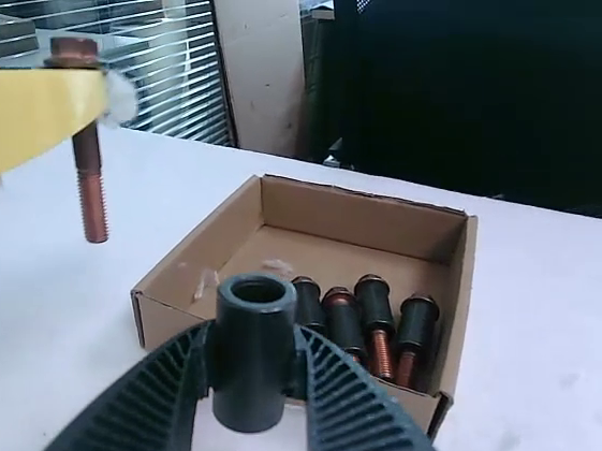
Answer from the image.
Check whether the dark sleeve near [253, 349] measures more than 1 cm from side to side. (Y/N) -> Y
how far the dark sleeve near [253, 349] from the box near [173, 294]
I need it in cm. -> About 16.3 cm
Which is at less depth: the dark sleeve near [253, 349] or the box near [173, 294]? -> The dark sleeve
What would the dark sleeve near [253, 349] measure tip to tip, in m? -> About 0.042 m
